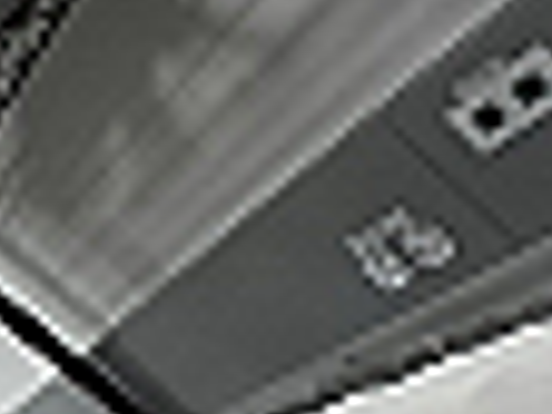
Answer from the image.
Compute the norm of the vector from the surface at (123, 221) to the surface at (162, 152). Round it.
Answer: 0.09 m.
Which lies at the greater depth: the surface at (409, 34) or the surface at (123, 221)?
Answer: The surface at (123, 221).
Which of the surface at (54, 409) and the surface at (389, 172) is the camera farther from?
Answer: The surface at (54, 409).
